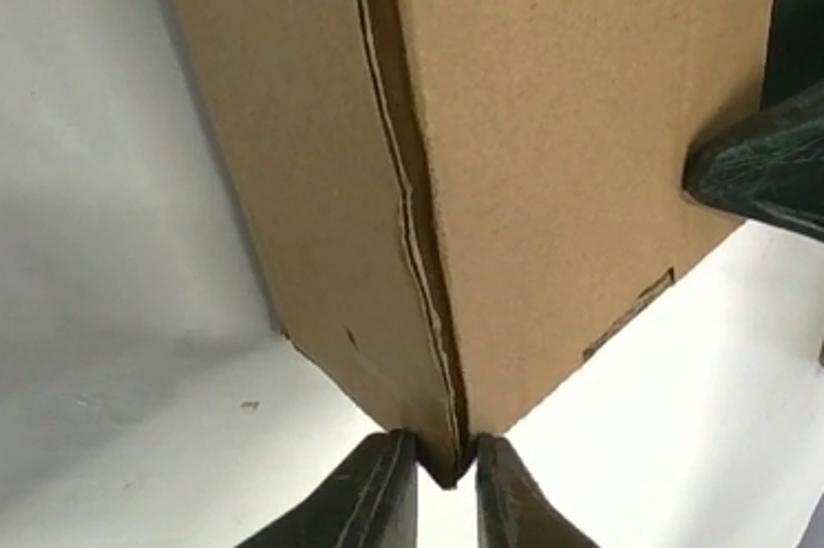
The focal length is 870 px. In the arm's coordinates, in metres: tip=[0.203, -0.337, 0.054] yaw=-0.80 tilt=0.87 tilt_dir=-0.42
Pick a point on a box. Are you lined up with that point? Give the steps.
Box: at (469, 32)
Spot straight below the gripper: (368, 397)
Gap right in the picture ≈ -0.001 m
Gap up in the picture ≈ 0.071 m
Picture right, in the arm's axes = (cos(yaw), sin(yaw)) = (cos(-0.80), sin(-0.80)) = (0.697, -0.717)
Picture up, in the arm's axes = (-sin(yaw), cos(yaw)) = (0.717, 0.697)
Move = gap right × picture right + gap up × picture up = -0.001 × (0.697, -0.717) + 0.071 × (0.717, 0.697) = (0.050, 0.050) m
Target = tip + move = (0.203, -0.337) + (0.050, 0.050) = (0.253, -0.287) m
Distance to move = √(0.050² + 0.050²) = 0.071 m
Lined up (within 0.02 m)? 0.071 ≥ 0.02, so no
